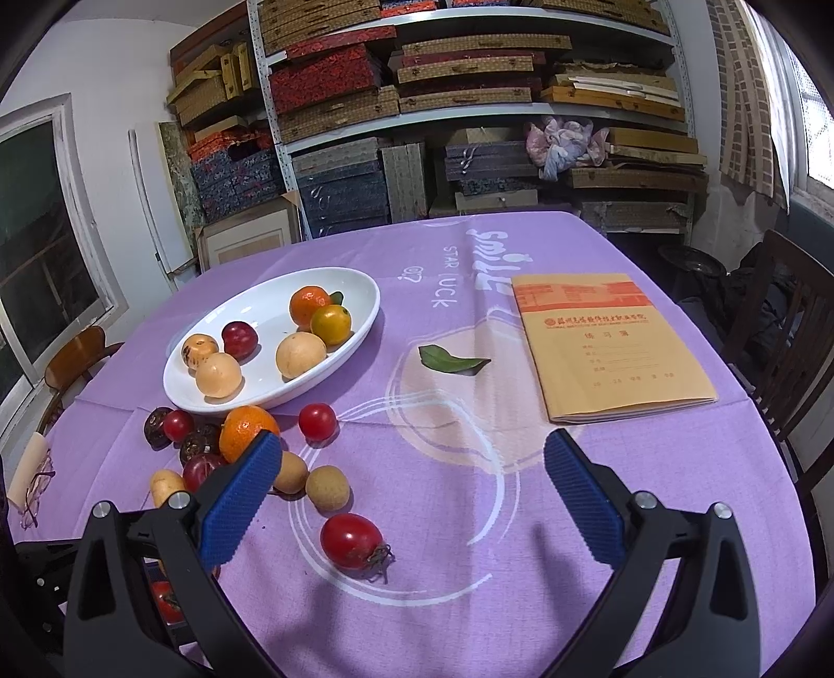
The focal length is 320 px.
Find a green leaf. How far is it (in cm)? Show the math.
Location: (436, 356)
Edges: (419, 353), (479, 369)
Apparent size = √((479 - 419)² + (369 - 353)²) = 62 px
Physical size ≈ 5.3 cm
Distance = focal length × physical size / apparent size = 320 × 5.3 / 62 = 27.4 cm
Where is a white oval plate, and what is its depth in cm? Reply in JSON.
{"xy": [261, 307], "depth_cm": 40.0}
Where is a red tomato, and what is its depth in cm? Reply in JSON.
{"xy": [317, 420], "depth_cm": 21.1}
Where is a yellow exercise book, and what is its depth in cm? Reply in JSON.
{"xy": [606, 354], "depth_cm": 22.9}
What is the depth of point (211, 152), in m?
1.22
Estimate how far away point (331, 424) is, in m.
0.21
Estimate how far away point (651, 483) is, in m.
0.14
